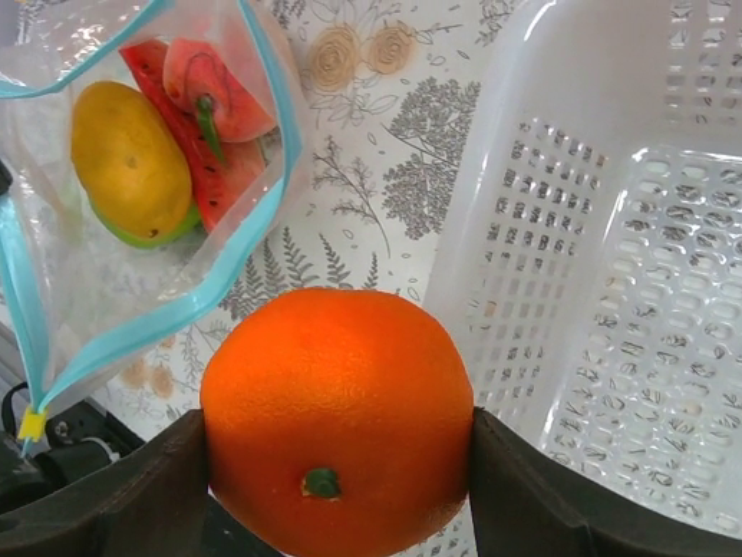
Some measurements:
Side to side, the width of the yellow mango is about 0.057 m.
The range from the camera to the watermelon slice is 0.338 m.
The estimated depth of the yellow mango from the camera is 0.306 m.
